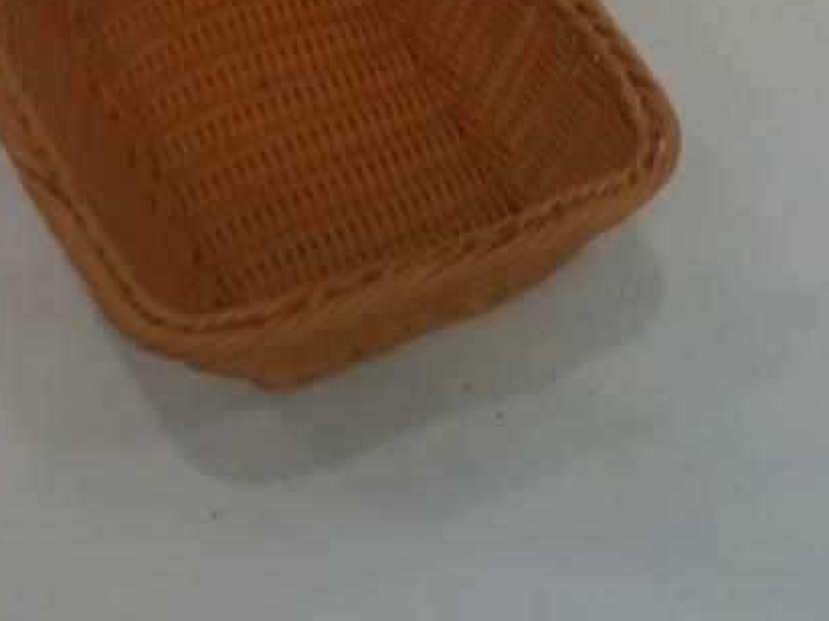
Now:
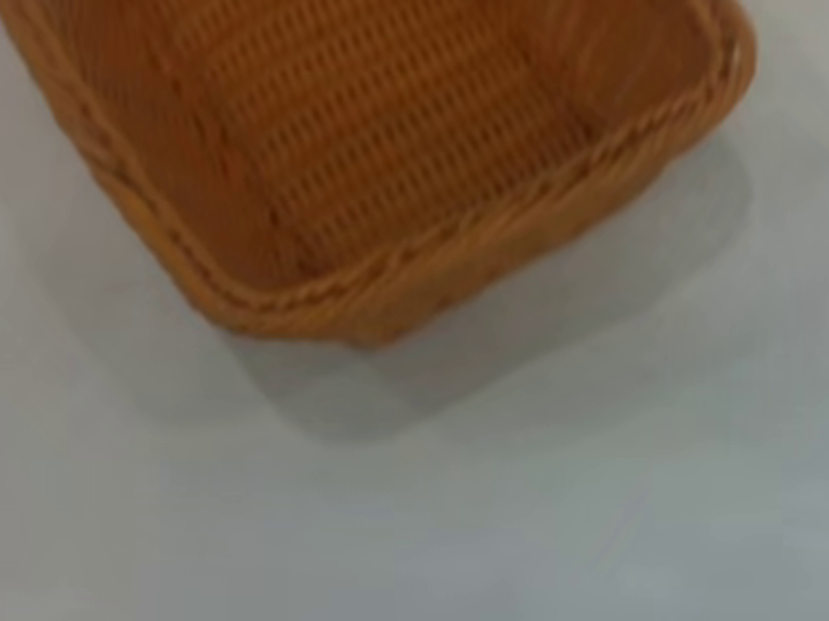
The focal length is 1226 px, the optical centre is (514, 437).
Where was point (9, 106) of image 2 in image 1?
out of view
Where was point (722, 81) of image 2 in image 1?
[647, 168]
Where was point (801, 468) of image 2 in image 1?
[688, 547]
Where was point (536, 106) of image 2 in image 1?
[467, 178]
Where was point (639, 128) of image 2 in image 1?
[566, 202]
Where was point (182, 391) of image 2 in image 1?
[82, 412]
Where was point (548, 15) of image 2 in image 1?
[487, 95]
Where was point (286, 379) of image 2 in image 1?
[190, 411]
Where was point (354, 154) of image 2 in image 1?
[284, 202]
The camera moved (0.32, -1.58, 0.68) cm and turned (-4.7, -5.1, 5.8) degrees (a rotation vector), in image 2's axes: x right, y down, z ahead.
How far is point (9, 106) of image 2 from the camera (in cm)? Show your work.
Same point in image 1: out of view, so can't triangulate
Depth by eye ≈ 50.7 cm
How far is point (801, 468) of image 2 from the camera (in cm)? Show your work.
Same point in image 1: (688, 547)
Lens distortion: small
With the camera's turn undone = (688, 547) rotated by (4.7, 5.1, -5.8) degrees = (805, 423)
Shift in y = 423 - 468 = -45 px
Pixels from centre = 423 - 437 = -14 px
Depth = (focal length × move down - pixels from centre × move ahead) / shift = (1226 × (-1.58) - (-14) × 0.68) / (-45) = (-1937.08 - (-9.52)) / (-45) = -1927.56 / (-45) = 42.8 cm
